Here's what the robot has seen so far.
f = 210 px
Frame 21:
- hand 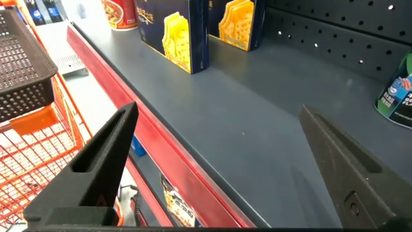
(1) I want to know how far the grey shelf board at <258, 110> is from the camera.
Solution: approx. 244 millimetres
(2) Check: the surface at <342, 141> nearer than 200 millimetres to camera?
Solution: yes
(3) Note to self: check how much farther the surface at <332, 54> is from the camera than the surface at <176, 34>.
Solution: approx. 49 millimetres
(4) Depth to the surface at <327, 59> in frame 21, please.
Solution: approx. 326 millimetres
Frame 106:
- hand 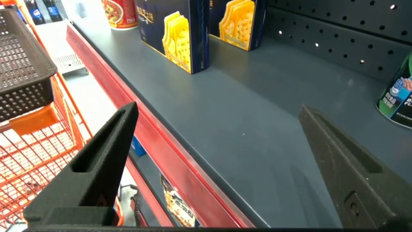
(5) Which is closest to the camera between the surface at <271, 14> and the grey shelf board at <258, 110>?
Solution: the grey shelf board at <258, 110>
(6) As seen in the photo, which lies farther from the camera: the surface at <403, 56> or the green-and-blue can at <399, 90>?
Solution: the surface at <403, 56>
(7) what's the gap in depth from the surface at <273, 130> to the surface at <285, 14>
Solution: approx. 124 millimetres
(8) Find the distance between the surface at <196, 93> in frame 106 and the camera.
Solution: approx. 266 millimetres
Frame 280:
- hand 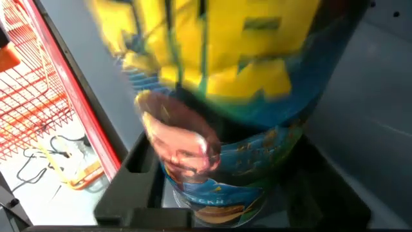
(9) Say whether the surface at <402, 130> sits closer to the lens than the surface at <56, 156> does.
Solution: yes
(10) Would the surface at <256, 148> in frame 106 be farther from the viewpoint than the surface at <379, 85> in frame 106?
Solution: no
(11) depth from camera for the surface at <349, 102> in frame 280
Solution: approx. 179 millimetres
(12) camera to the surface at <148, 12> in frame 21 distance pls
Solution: approx. 300 millimetres
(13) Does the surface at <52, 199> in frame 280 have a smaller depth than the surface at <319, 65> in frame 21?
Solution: no
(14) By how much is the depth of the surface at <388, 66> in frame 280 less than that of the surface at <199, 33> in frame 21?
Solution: 61 millimetres
